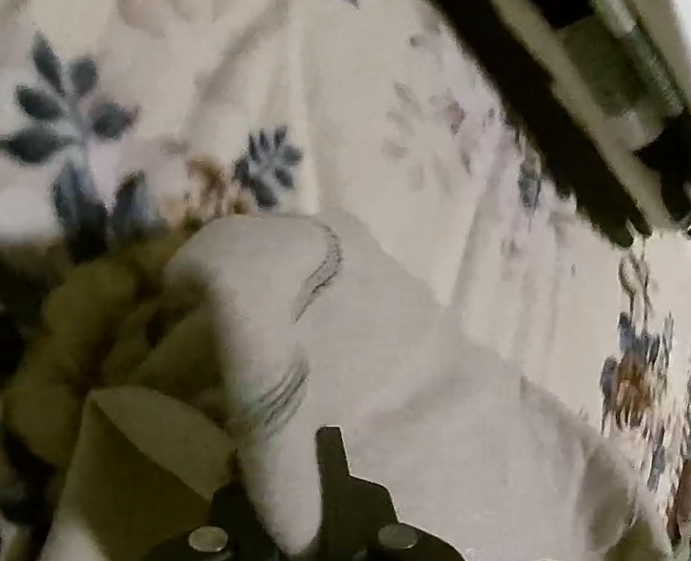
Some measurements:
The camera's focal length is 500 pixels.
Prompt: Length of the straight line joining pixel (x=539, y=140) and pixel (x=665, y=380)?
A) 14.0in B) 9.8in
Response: A

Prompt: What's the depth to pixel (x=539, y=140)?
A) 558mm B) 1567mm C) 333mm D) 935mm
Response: C

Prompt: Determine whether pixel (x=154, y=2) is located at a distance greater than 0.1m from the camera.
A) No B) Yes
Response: B

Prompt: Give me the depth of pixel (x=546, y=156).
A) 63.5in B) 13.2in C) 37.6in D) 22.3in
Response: B

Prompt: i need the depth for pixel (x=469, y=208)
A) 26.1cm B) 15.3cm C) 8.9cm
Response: A

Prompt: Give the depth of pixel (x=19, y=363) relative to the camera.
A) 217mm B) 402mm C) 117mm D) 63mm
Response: C

